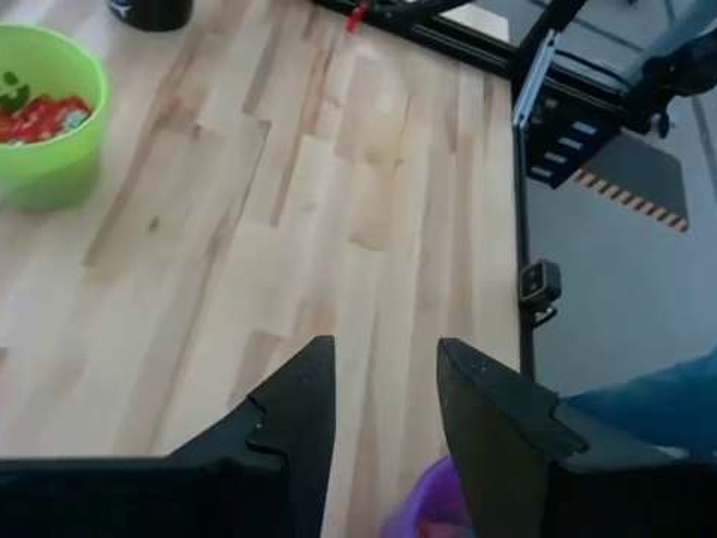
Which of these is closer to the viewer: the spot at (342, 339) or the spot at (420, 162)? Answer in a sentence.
Of the spot at (342, 339) and the spot at (420, 162), the one in front from the camera's view is the spot at (342, 339).
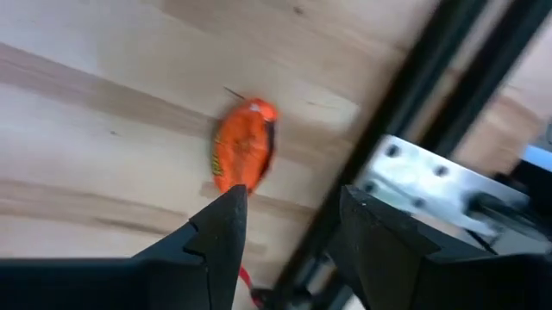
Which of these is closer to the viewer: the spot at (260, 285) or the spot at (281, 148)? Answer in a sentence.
Of the spot at (260, 285) and the spot at (281, 148), the one in front from the camera's view is the spot at (281, 148).
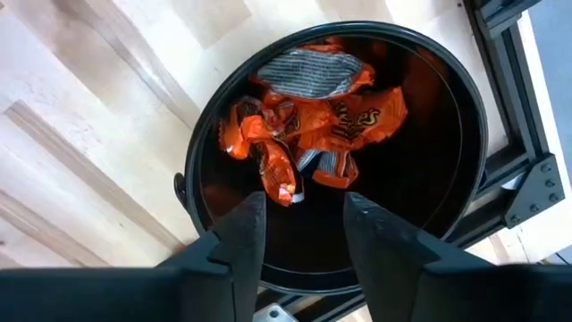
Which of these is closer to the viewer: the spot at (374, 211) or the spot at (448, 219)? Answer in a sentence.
Of the spot at (374, 211) and the spot at (448, 219), the one in front from the camera's view is the spot at (374, 211).
